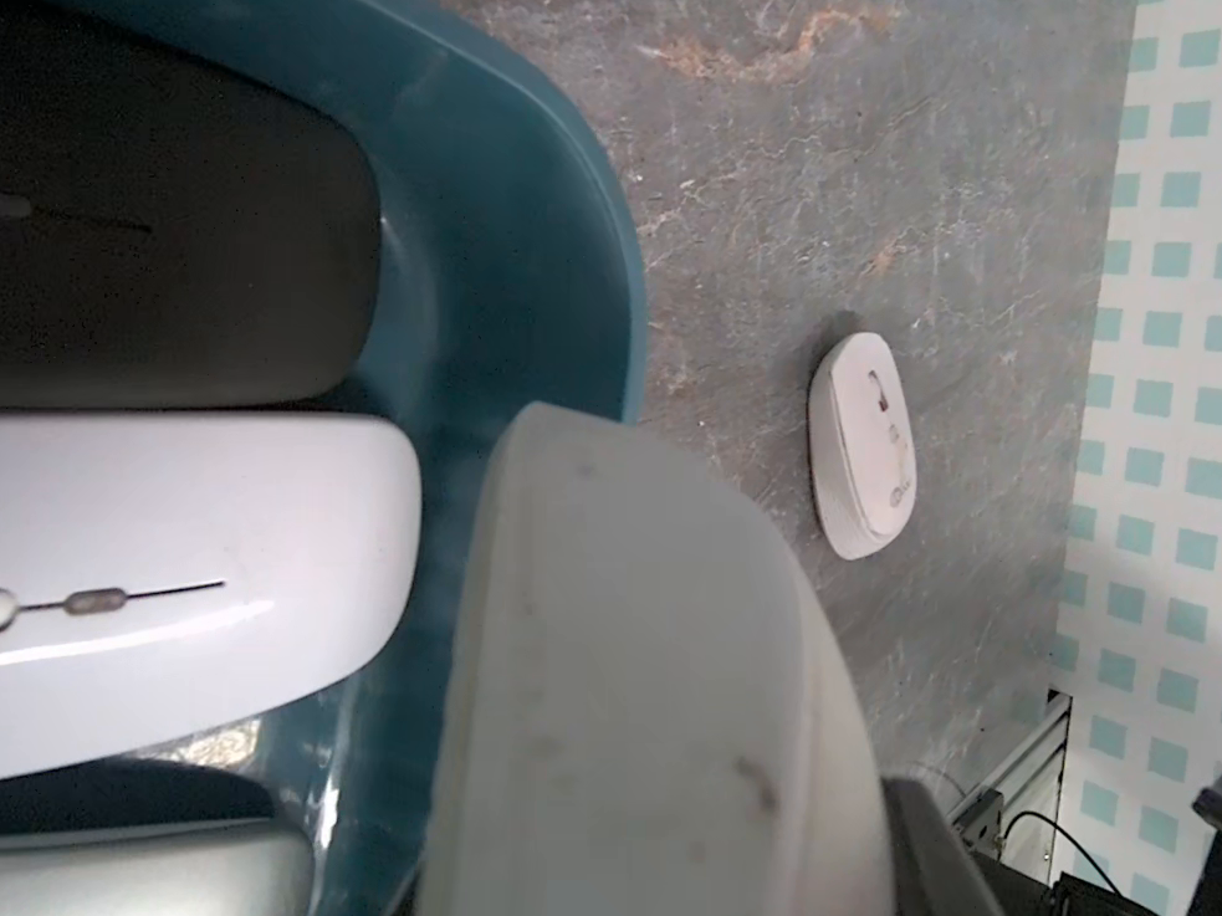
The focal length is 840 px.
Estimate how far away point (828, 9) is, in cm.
34.5
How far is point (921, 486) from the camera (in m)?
0.470
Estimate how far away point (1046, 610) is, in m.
0.704
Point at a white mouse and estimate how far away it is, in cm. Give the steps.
Pixel: (860, 441)
Edges: (848, 336), (875, 550)
Span in pixels = √((875 − 848)² + (550 − 336)²) = 216 px
True span ≈ 8.9 cm
Distance = focal length × true span / span in pixels = 840 × 8.9 / 216 = 34.6 cm
